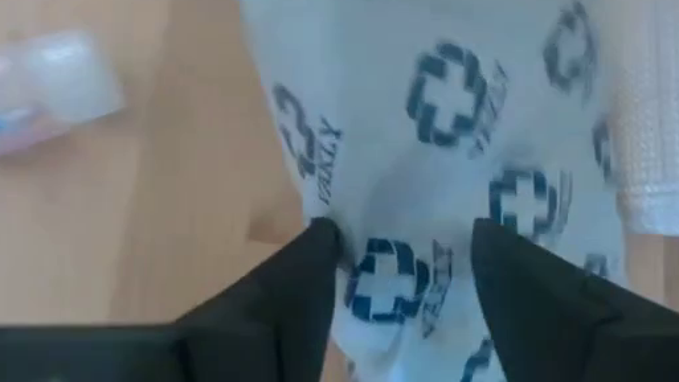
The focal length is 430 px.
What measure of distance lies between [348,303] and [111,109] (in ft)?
0.380

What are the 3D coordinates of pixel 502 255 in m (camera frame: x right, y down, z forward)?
(0.033, 0.013, 0.087)

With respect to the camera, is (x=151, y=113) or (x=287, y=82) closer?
(x=287, y=82)

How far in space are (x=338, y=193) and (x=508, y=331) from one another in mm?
51

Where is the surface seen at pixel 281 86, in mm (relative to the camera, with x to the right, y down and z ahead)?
(-16, -29, 118)

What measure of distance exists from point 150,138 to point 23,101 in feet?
0.134

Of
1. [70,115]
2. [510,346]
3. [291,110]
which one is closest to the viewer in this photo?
[510,346]

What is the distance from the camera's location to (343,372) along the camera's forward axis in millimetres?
165

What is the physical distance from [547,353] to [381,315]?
5.1 cm

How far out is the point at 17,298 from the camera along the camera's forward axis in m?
0.159

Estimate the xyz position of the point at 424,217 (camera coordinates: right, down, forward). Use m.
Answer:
(0.024, 0.007, 0.121)

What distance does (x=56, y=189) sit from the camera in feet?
0.546

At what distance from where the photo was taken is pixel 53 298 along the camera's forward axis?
160 mm

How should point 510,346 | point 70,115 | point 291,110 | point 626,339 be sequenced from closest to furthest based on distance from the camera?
1. point 626,339
2. point 510,346
3. point 291,110
4. point 70,115

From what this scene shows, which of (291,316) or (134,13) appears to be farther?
(134,13)

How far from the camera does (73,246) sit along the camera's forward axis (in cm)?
16.4

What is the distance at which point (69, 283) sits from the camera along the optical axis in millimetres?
162

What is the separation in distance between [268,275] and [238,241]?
3.81 inches

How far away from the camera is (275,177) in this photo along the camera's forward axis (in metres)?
0.174

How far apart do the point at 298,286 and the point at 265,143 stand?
0.110 metres

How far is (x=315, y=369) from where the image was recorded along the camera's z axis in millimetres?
91

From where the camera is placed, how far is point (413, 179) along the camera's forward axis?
12.0cm
